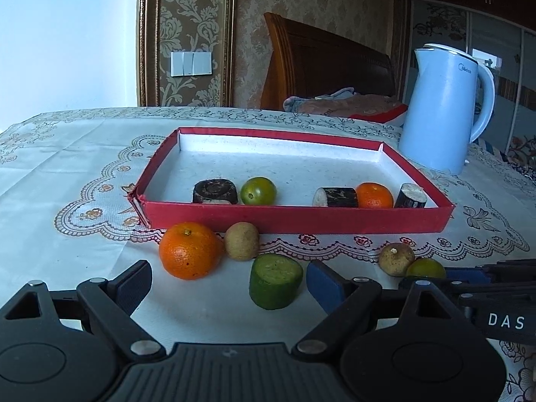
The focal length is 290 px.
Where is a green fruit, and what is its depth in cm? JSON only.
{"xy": [258, 190], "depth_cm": 25.8}
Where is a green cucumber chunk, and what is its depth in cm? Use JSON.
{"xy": [275, 276], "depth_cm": 16.4}
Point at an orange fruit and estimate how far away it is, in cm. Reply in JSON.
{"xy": [191, 250], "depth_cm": 18.2}
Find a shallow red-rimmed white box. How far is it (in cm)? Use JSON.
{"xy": [301, 163], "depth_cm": 37.7}
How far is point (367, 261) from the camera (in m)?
0.214
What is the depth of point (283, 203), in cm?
28.9
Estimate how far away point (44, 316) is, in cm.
6.4
